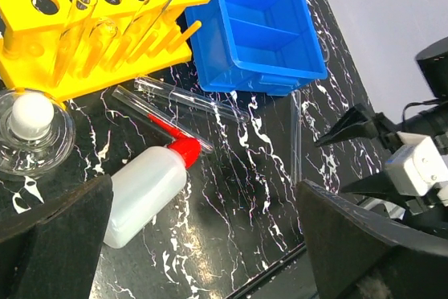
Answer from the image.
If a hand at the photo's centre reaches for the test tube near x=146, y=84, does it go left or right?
left
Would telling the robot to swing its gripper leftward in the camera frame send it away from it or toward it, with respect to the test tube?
toward it
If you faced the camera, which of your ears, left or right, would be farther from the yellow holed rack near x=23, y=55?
left
